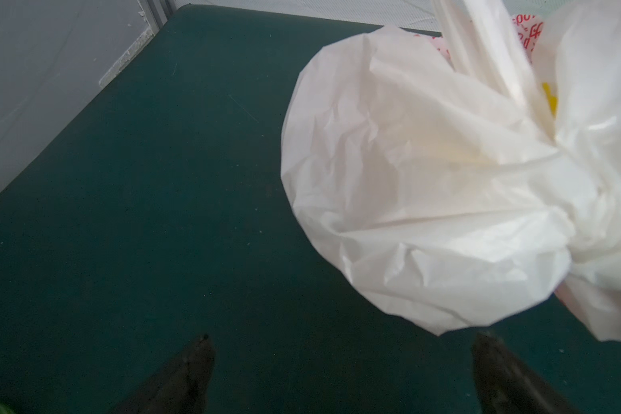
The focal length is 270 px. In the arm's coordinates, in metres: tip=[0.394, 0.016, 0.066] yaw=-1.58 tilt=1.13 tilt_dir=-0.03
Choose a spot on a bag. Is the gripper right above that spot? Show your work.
Bag: at (461, 199)
Where the gripper would land: (340, 374)
Offset right in the image ≈ 0.029 m
Offset up in the image ≈ 0.024 m
Image right, in the arm's axes = (cos(yaw), sin(yaw)) = (cos(-1.58), sin(-1.58)) = (-0.009, -1.000)
Image up, in the arm's axes = (-sin(yaw), cos(yaw)) = (1.000, -0.009)
Move = offset right · image right + offset up · image up = 0.029 · (-0.009, -1.000) + 0.024 · (1.000, -0.009) = (0.024, -0.029) m
Goal = tip + move = (0.394, 0.016) + (0.024, -0.029) = (0.418, -0.013) m
Distance to move = √(0.024² + (-0.029)²) = 0.038 m
Lined up (within 0.02 m)? 0.038 ≥ 0.02, so no
